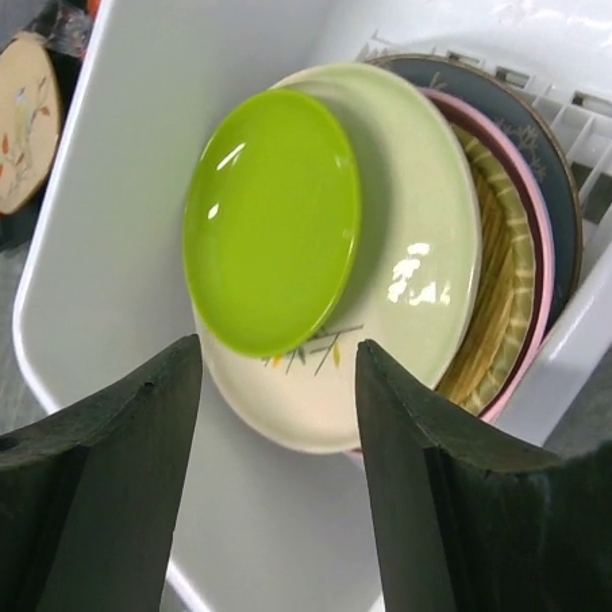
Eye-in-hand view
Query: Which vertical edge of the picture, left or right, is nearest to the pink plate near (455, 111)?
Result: right
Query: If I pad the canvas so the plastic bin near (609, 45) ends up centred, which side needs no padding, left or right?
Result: left
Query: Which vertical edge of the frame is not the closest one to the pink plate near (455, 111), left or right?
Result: left
